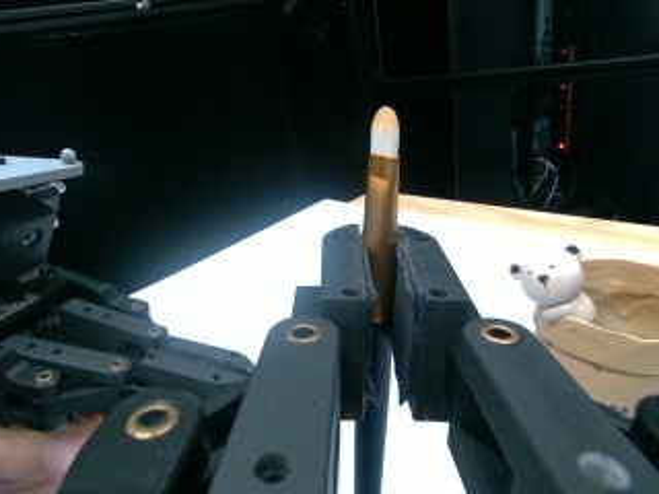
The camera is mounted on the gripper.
**Question:** Based on this photo, what's the distance between the spot at pixel (x=44, y=200) and the thin brush at (x=379, y=221)?
[a] 6.3 inches
[b] 3.1 inches
**Answer:** [a] 6.3 inches

**Question:** Which one's nearer, the spot at pixel (x=122, y=147) or the thin brush at (x=379, y=221)?
[a] the thin brush at (x=379, y=221)
[b] the spot at pixel (x=122, y=147)
**Answer:** [a] the thin brush at (x=379, y=221)

**Question:** the camera and the spot at pixel (x=631, y=213) less than 30 inches apart?
[a] Yes
[b] No
**Answer:** [b] No

**Question:** Could you check which is nearer to the camera, the spot at pixel (x=456, y=217) or the spot at pixel (x=33, y=66)?
[a] the spot at pixel (x=33, y=66)
[b] the spot at pixel (x=456, y=217)
**Answer:** [b] the spot at pixel (x=456, y=217)

**Question:** The spot at pixel (x=274, y=171) or the spot at pixel (x=44, y=200): which one is nearer the camera?
[a] the spot at pixel (x=44, y=200)
[b] the spot at pixel (x=274, y=171)
**Answer:** [a] the spot at pixel (x=44, y=200)

